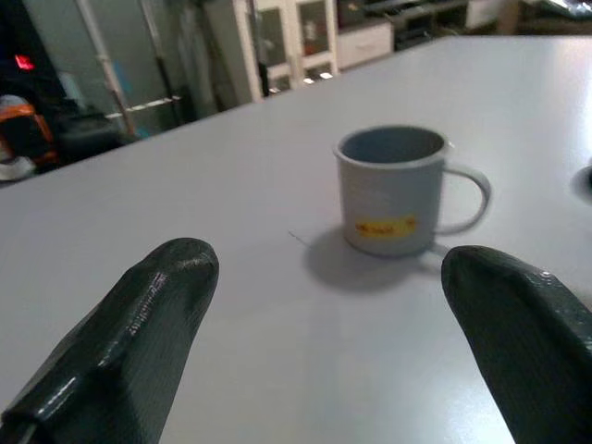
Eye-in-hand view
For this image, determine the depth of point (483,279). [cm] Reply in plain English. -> From where the picture was taken, point (483,279) is about 8.3 cm away.
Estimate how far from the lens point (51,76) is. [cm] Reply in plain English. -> The distance between the lens and point (51,76) is 95.0 cm.
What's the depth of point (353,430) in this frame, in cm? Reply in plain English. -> The distance from the camera to point (353,430) is 18.3 cm.
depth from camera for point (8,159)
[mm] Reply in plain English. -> From the viewpoint of this photo, point (8,159) is 642 mm away.
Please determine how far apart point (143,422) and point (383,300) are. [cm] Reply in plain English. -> The real-world distance between point (143,422) and point (383,300) is approximately 20.5 cm.
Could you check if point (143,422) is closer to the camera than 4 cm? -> no
